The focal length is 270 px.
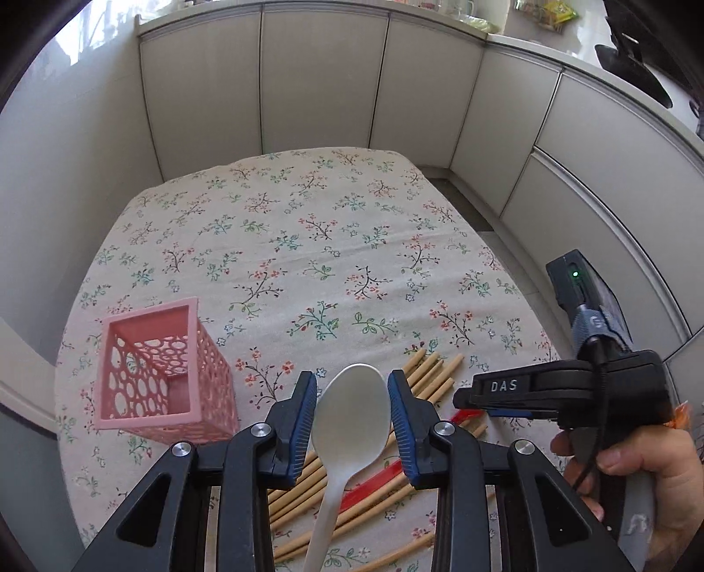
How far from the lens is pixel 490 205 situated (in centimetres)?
91.2

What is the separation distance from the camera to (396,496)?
17.9 centimetres

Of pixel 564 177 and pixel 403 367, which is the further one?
pixel 564 177

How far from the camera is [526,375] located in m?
0.124

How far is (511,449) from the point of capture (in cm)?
6.2

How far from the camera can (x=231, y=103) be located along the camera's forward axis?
627 mm

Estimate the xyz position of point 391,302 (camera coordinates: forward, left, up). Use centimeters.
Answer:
(29.2, -4.1, 0.7)

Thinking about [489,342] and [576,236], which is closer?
[489,342]

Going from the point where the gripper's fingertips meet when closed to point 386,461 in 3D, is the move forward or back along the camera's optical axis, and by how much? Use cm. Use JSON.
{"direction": "forward", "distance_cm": 6.9}

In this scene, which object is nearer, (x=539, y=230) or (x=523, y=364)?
(x=523, y=364)

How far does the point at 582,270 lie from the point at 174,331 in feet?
0.882

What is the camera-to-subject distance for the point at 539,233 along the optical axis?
0.716m

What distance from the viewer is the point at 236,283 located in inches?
11.41

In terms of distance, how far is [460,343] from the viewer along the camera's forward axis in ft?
0.893

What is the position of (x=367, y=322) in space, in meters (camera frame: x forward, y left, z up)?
(0.274, -0.014, -0.013)

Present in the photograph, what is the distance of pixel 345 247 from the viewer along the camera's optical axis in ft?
1.110

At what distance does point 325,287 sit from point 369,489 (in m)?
0.209

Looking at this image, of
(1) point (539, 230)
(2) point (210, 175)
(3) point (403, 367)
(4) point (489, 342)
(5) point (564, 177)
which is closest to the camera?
(3) point (403, 367)

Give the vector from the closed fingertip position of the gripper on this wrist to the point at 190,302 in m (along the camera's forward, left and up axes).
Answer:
(0.015, 0.100, 0.039)

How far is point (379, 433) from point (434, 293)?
22.6 centimetres

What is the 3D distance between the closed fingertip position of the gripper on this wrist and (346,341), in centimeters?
12.9

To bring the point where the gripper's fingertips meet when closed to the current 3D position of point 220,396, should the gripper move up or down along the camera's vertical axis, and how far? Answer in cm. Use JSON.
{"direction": "down", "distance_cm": 2.8}

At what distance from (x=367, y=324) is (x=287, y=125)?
33.55 inches

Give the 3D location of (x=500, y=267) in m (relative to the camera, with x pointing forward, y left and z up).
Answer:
(0.349, -0.213, 0.060)

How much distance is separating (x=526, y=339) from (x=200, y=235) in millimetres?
452

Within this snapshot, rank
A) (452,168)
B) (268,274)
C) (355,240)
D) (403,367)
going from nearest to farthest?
(403,367), (268,274), (355,240), (452,168)

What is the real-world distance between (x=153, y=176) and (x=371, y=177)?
80.6 centimetres
